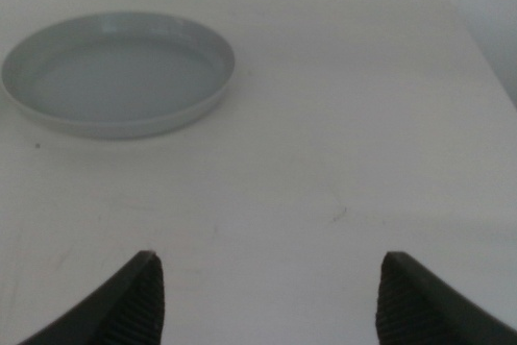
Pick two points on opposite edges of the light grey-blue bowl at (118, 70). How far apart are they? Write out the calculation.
True size ≈ 17.9 cm
Edges: (2, 75), (231, 75)
Apparent size = 231 - 2 = 229 px
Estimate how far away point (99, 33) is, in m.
0.451
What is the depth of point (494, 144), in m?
0.368
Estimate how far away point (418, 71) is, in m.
0.447
